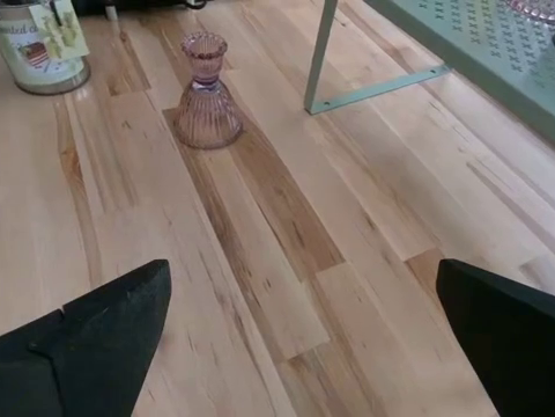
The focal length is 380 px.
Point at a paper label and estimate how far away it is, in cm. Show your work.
Pixel: (59, 30)
Edges: (42, 36), (78, 23)
Apparent size = √((78 - 42)² + (36 - 23)²) = 38 px
True size ≈ 3.5 cm
Depth = focal length · true size / apparent size = 380 · 3.5 / 38 = 35.0 cm
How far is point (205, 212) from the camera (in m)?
0.321
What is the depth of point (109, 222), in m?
0.306
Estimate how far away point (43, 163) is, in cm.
33.6
